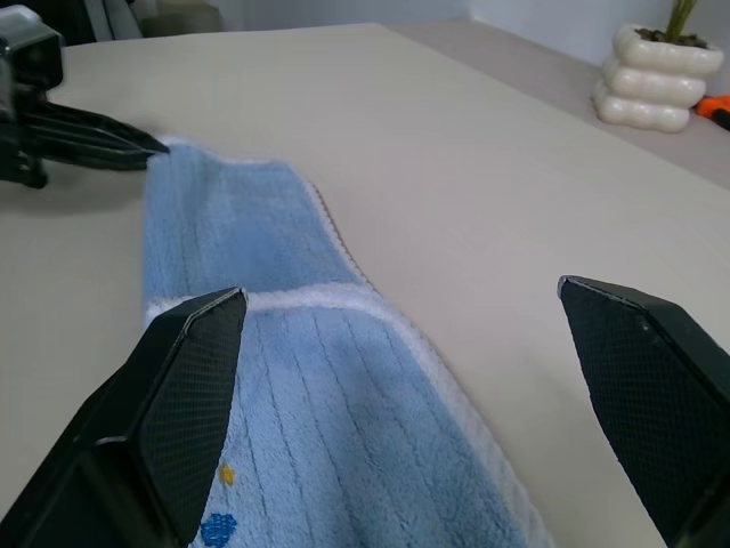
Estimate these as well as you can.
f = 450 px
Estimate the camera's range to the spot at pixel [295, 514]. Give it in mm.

146

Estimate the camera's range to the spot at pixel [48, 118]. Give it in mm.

272

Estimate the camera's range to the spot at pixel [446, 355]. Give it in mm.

212

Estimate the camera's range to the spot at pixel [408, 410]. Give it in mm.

176

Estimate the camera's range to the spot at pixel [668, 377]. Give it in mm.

66

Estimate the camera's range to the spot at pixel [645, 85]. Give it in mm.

440

